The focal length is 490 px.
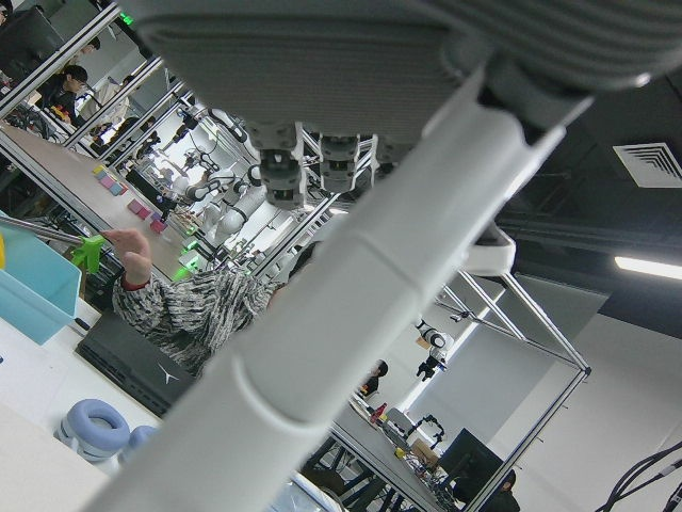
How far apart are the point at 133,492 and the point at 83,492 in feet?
1.489

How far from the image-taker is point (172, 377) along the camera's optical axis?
1.051 meters

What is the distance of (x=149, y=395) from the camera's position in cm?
91.0

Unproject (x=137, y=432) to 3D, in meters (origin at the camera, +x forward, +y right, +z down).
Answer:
(0.699, -0.291, 0.254)

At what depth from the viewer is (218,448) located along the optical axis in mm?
67

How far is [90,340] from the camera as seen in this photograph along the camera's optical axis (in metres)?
0.882

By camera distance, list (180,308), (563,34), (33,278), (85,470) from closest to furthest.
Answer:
(563,34), (85,470), (33,278), (180,308)

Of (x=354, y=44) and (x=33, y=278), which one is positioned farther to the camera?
(x=33, y=278)

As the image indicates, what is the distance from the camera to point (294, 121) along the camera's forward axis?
10.7 cm

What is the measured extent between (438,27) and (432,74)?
11 mm

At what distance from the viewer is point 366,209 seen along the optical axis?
75mm

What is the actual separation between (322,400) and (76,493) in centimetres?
46.3

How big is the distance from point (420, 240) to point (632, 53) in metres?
0.038

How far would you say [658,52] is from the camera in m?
0.068

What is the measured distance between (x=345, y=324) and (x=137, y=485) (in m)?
0.036

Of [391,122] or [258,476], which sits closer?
[258,476]

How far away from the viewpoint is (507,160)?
7.6cm

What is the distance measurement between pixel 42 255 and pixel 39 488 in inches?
21.68

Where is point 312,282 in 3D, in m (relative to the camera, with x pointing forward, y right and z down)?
(0.073, -0.004, 0.004)

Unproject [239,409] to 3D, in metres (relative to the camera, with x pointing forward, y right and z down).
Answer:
(0.068, -0.014, 0.022)

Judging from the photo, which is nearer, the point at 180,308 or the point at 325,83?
the point at 325,83

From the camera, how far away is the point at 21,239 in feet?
2.728

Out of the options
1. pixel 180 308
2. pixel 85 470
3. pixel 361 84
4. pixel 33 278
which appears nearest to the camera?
pixel 361 84
